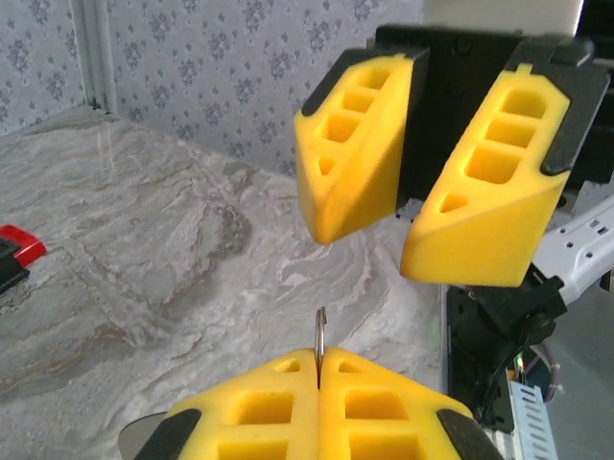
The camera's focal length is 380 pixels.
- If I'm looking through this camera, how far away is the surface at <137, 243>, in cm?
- Looking through the camera, the surface at <137, 243> is about 48.6 cm away.
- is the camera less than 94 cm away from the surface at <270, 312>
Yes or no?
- yes
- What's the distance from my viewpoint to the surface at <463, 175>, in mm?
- In this image, the depth of the surface at <463, 175> is roughly 88 mm.
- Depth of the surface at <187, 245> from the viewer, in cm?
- The z-distance from the camera to the surface at <187, 245> is 50.3 cm.
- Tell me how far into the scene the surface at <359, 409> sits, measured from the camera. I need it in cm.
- The depth of the surface at <359, 409> is 7.2 cm.
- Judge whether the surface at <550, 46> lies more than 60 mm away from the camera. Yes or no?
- yes
